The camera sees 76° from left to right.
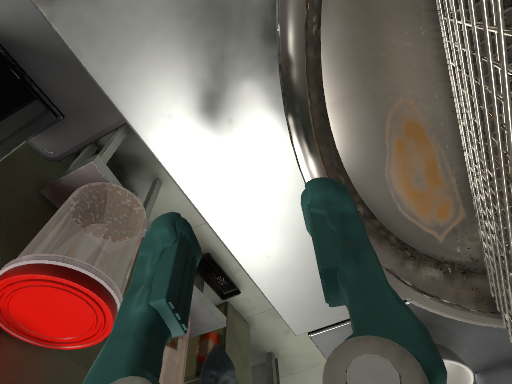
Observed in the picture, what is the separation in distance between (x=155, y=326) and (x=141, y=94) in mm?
106

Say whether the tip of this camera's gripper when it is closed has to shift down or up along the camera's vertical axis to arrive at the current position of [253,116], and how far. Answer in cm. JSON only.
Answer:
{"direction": "up", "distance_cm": 4.8}

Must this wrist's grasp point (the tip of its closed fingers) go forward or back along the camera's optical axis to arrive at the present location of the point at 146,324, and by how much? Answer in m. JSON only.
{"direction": "back", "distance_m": 0.036}

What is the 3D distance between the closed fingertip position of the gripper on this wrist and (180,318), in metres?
0.042

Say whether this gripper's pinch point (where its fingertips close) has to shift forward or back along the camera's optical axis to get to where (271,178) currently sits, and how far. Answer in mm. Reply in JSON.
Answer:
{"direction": "forward", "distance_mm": 57}

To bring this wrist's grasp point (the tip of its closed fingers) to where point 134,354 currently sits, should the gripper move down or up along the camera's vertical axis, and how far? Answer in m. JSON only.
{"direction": "down", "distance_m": 0.027}

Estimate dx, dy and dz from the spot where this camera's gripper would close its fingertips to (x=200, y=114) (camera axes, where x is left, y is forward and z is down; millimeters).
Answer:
(24, 36, -49)

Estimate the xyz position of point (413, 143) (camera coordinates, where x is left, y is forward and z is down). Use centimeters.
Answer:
(-8.0, 16.7, -2.5)

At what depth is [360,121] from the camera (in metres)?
0.160

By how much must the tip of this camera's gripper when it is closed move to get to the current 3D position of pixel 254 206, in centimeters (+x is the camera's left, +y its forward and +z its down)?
(-0.2, 6.7, -0.3)

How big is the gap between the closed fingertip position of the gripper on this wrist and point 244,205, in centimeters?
6.7

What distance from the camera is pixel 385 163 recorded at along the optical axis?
174mm

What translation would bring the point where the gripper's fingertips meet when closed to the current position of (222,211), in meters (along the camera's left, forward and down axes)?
(0.017, 0.068, 0.000)

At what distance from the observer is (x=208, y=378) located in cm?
127.2

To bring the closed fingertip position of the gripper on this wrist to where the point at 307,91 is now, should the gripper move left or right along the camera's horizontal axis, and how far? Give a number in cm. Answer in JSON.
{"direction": "right", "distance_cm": 2.2}

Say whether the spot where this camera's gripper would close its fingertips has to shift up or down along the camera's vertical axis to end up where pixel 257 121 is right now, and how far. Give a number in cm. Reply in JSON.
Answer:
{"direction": "up", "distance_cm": 4.6}

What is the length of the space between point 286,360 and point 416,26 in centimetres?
198.6

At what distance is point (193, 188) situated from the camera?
0.595 ft

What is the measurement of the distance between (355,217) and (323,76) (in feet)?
0.254

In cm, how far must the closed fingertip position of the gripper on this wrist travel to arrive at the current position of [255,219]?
7.2
